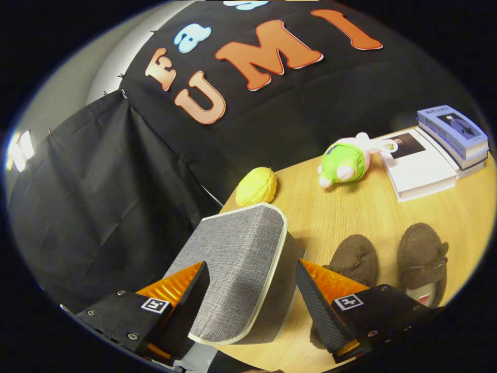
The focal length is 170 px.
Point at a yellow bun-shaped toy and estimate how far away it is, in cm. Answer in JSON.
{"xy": [256, 187], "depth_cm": 56.4}
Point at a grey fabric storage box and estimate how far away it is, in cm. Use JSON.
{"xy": [237, 258], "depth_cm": 20.6}
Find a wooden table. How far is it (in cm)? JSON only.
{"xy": [330, 206], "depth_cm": 40.3}
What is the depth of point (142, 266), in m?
0.77
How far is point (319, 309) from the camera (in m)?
0.07
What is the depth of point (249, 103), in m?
0.66
